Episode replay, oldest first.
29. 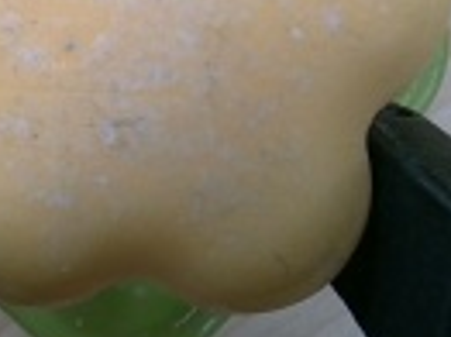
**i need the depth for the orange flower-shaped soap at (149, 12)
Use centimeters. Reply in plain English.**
I'd say 7.1 centimeters.

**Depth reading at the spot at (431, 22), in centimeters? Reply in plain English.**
About 7.8 centimeters.

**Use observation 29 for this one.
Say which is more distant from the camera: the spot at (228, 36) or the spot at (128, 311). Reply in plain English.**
The spot at (128, 311) is further away.

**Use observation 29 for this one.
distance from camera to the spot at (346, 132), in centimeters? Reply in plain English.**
8.0 centimeters or so.

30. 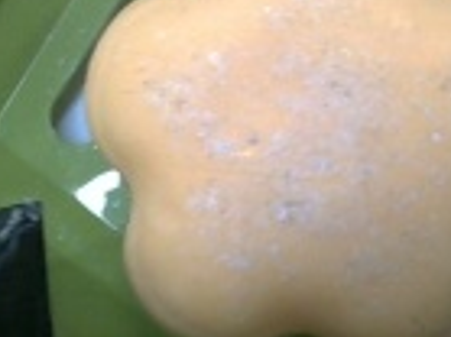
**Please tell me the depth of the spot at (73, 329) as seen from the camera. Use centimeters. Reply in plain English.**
10.0 centimeters from the camera.

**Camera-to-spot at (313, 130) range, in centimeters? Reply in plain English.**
7.6 centimeters, roughly.

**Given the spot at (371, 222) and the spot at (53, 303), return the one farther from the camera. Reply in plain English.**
The more distant is the spot at (53, 303).

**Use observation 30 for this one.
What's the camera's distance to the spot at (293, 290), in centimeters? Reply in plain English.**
I'd say 7.7 centimeters.

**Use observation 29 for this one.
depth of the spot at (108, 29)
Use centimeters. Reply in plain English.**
Its depth is about 7.0 centimeters.

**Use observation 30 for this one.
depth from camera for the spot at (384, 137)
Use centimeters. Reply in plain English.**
Roughly 7.6 centimeters.

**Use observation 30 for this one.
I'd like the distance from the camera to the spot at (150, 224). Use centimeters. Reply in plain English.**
7.9 centimeters or so.

